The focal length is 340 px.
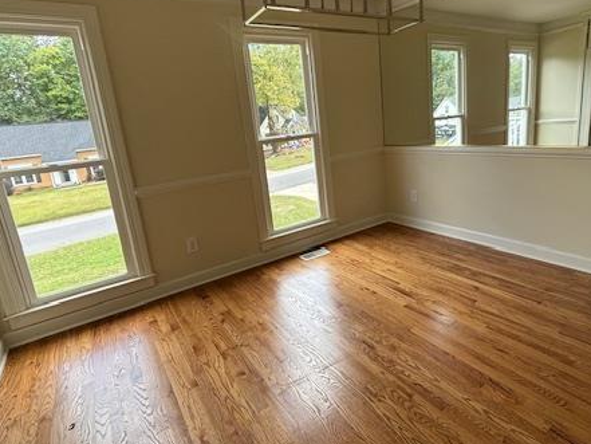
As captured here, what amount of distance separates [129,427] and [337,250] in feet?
7.23

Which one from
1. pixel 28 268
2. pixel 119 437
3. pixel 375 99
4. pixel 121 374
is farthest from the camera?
pixel 375 99

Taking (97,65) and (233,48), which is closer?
(97,65)

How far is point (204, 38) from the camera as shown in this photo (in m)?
2.67

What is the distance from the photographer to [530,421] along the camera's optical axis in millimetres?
1426

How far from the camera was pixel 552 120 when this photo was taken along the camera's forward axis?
255cm

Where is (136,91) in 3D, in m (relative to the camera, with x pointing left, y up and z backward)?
(1.15, 0.96, -2.52)

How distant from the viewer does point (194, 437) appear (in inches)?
63.7

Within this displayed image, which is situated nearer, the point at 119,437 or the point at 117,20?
the point at 119,437

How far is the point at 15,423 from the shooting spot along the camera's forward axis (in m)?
1.86

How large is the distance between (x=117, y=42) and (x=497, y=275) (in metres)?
3.30

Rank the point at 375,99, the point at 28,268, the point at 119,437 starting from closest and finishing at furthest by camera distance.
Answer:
the point at 119,437
the point at 28,268
the point at 375,99

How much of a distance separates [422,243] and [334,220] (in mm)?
943

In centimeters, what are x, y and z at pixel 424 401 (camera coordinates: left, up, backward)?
(-60, -82, -160)

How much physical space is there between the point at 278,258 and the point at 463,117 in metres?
2.30

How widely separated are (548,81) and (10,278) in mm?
4227

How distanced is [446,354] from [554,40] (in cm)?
253

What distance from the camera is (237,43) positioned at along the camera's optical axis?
9.15ft

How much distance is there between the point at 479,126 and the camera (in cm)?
305

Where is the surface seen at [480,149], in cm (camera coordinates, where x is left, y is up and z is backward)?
(-170, 67, -296)

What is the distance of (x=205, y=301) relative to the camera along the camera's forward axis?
110 inches

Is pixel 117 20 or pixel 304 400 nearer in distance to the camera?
pixel 304 400

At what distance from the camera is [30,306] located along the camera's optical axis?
2.52 metres
